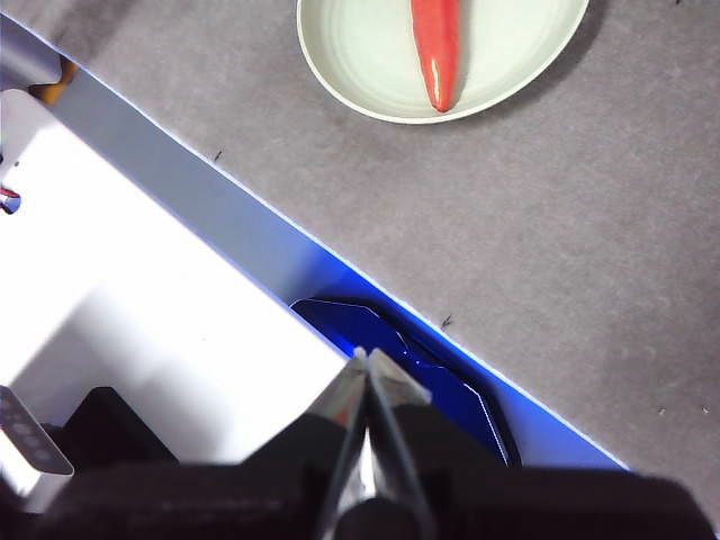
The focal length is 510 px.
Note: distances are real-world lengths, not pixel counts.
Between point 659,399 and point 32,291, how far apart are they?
47.1 cm

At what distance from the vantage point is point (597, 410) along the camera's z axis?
28.9cm

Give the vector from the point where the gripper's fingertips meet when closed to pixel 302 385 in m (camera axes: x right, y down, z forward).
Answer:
(-0.045, 0.054, 0.211)

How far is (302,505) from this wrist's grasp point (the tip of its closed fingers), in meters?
0.080

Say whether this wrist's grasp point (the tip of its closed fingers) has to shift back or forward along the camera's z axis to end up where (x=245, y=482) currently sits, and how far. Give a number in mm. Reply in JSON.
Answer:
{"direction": "back", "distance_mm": 78}

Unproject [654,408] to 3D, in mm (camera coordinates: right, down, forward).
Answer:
(157, 78, 281)

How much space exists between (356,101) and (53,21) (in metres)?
0.324

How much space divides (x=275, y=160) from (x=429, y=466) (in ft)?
1.075

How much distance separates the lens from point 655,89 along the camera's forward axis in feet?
1.020

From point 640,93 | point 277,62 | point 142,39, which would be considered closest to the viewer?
point 640,93

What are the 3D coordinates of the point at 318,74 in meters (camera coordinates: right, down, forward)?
(-0.035, -0.136, 0.358)

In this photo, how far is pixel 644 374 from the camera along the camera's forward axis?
28.6cm

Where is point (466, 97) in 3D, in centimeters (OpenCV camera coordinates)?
(6.5, -11.5, 34.0)

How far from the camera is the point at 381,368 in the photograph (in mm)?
120

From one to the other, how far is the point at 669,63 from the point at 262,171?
0.277m

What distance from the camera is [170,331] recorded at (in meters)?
0.384

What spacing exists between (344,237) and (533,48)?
0.174m

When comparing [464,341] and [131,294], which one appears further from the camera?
[131,294]

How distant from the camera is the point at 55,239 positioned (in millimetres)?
430

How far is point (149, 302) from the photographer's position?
393 mm

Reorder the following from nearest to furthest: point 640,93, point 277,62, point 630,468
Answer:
point 630,468 < point 640,93 < point 277,62

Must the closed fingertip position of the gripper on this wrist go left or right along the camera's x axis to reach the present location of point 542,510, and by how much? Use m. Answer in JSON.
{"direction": "right", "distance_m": 0.018}

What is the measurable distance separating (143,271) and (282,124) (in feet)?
0.520

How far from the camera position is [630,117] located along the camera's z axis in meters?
0.312

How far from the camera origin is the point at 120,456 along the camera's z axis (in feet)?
1.238

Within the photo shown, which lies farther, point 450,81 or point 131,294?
point 131,294

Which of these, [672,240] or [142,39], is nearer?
[672,240]
